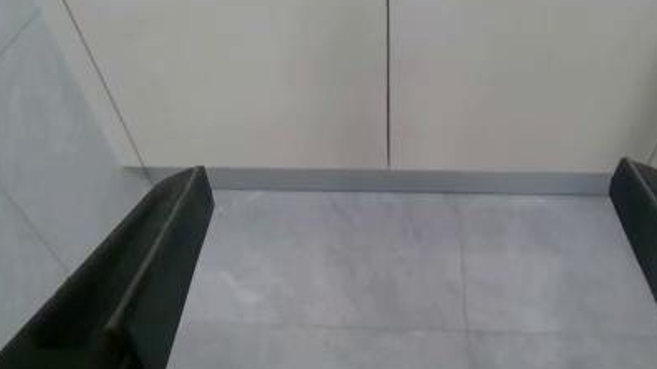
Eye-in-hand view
Query: Give an estimate of the distance between the point at column 351, row 80 and the point at column 422, row 222. Answer in cm.
Result: About 33.4 cm
Query: Can you tell if the point at column 159, row 126 is closer to the camera than the point at column 27, row 249? (yes/no)
Result: No
Query: What's the range from the camera to the point at column 422, row 222 (cm)?
Result: About 99.0 cm
Query: What's the z-distance of the point at column 111, row 162 from the camera (cm)?
Result: About 93.9 cm
Query: Assess if the point at column 480, row 50 is at a larger distance from the camera than the point at column 369, row 288. (yes/no)
Result: No
Query: Compute the depth of the point at column 351, row 80 in camera coordinates. Answer in cm.
Result: About 78.5 cm
